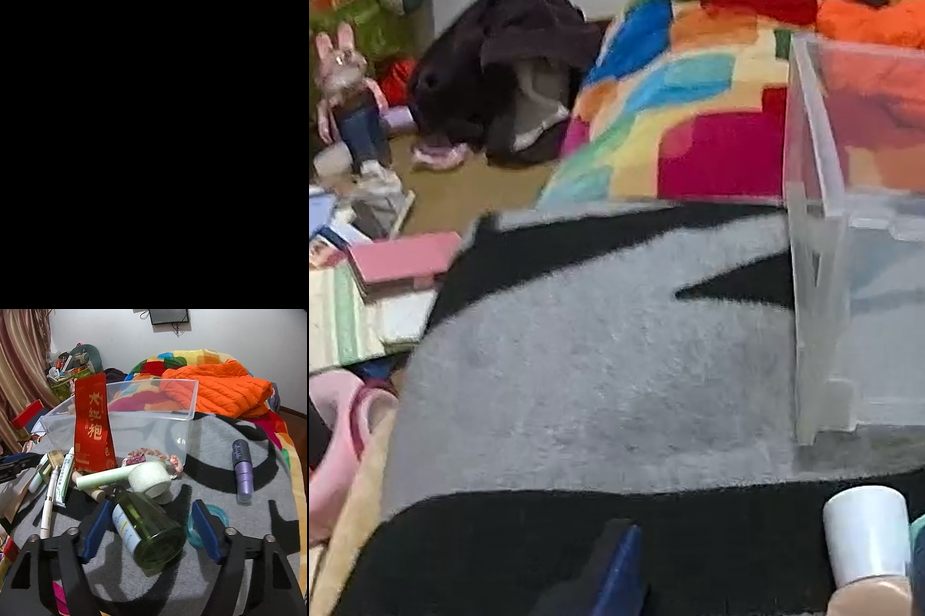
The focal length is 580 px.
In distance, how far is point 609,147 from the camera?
522mm

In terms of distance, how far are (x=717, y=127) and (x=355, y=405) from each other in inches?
15.30

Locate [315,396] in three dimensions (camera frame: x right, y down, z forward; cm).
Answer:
(-32.1, 7.7, 54.5)

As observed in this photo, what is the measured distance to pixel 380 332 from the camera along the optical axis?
59.4cm

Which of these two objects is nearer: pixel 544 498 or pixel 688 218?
pixel 544 498

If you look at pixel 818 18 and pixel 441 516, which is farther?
pixel 818 18

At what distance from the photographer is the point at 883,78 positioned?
22.7 cm

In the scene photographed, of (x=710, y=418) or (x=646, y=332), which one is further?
(x=646, y=332)

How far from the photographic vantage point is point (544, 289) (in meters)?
0.230

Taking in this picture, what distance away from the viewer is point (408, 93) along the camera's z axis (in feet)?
2.888

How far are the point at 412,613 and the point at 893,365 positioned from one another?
14.2cm

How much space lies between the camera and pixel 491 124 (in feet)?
2.948

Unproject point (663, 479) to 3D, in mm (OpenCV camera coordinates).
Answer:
(12, 46, 151)

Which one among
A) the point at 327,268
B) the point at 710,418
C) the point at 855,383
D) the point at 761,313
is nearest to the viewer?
the point at 855,383

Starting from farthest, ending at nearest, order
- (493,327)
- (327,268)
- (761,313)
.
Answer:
(327,268) → (493,327) → (761,313)

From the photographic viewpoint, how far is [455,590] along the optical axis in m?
0.132

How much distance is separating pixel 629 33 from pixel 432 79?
331 millimetres

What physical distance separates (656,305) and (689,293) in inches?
0.48

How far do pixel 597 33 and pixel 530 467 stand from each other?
0.843 m

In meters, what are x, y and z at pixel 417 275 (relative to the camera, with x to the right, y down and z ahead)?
(-0.228, -0.041, 0.635)

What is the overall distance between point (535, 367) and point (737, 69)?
510 mm

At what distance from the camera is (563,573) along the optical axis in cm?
13.3

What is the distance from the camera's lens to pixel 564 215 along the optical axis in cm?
26.7
